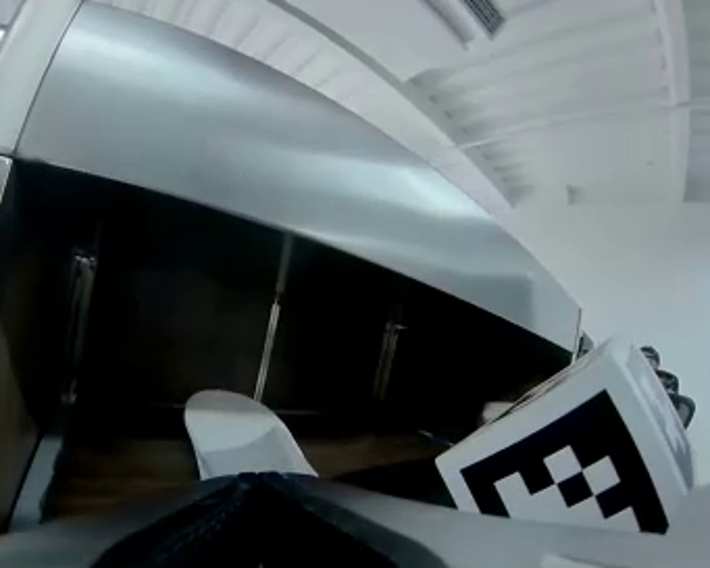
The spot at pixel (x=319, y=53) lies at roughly 2.2 m from the camera.
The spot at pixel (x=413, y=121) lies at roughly 2.9 m from the camera.
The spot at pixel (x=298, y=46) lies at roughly 2.1 m from the camera.
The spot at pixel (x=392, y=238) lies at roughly 0.2 m from the camera.
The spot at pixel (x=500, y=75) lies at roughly 2.2 m from the camera.
